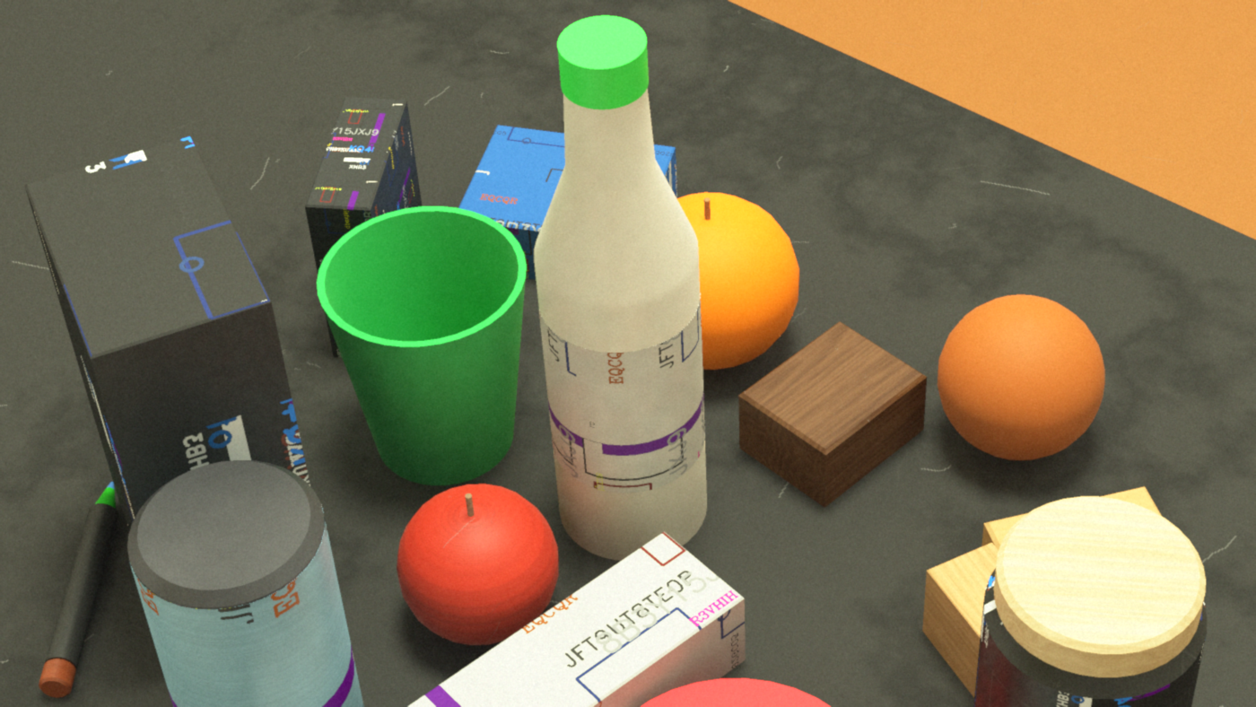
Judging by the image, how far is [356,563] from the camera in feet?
2.985

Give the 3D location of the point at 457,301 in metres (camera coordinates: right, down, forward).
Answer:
(-0.071, -0.022, 0.948)

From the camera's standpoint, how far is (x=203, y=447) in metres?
0.801

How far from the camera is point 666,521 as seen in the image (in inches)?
35.14

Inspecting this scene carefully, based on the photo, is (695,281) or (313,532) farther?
(695,281)

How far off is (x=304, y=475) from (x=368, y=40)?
391mm

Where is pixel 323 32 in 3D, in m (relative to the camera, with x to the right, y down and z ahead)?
(-0.156, -0.165, 1.171)

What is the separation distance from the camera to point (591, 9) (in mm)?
1174

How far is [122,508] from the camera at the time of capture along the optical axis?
927 millimetres

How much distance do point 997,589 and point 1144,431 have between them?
270mm

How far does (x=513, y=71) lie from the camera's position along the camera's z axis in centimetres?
113.9

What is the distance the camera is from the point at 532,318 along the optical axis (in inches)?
39.71

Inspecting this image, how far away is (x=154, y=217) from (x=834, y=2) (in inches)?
64.81

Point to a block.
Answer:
[832, 413]

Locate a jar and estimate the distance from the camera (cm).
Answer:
(1092, 610), 67.9 cm

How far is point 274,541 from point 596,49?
7.70 inches

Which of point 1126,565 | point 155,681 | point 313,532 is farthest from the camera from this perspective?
point 155,681

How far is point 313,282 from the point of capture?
1033 millimetres
